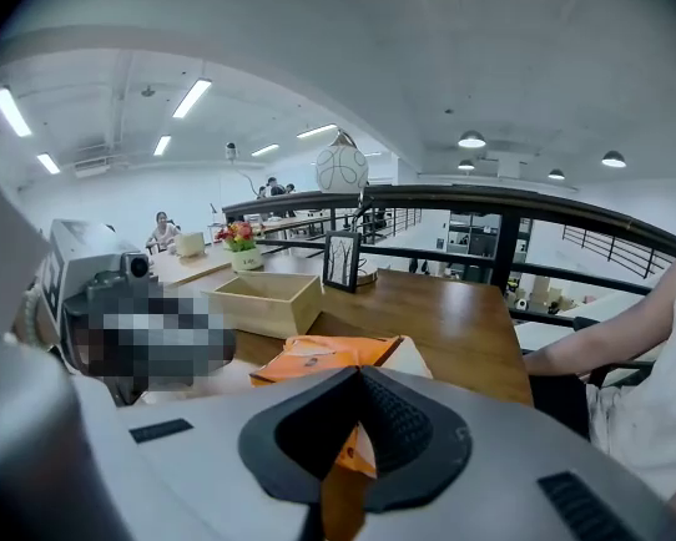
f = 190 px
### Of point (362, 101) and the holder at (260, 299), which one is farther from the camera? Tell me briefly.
Point (362, 101) is farther.

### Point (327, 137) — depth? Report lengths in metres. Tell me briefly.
It's 4.54 m away.

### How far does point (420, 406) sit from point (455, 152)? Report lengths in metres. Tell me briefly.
I get 6.63 m.

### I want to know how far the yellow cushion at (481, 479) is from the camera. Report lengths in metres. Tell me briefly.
The camera can't see the yellow cushion from here.

